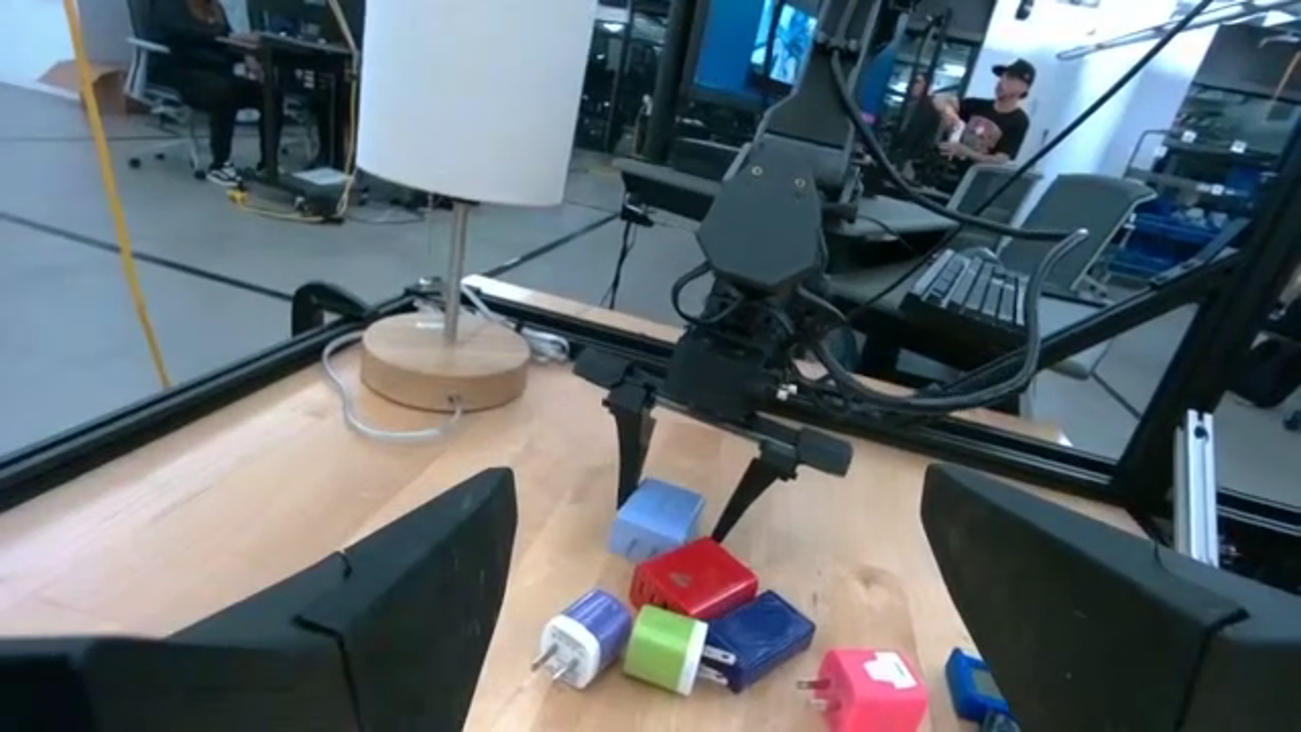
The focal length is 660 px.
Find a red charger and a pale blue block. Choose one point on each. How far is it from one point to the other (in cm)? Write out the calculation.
Red charger: pixel (698, 582), depth ≈ 35.2 cm
Pale blue block: pixel (657, 521), depth ≈ 39.8 cm
Difference across the image ≈ 3.1 cm
Depth difference = 39.8 - 35.2 = 4.6 cm
Distance = sqrt(difference across the image^2 + depth difference^2) = sqrt(3.1^2 + 4.6^2) = 5.5 cm
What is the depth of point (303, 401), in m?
0.494
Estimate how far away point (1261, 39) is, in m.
4.051
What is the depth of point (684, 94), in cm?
105.6
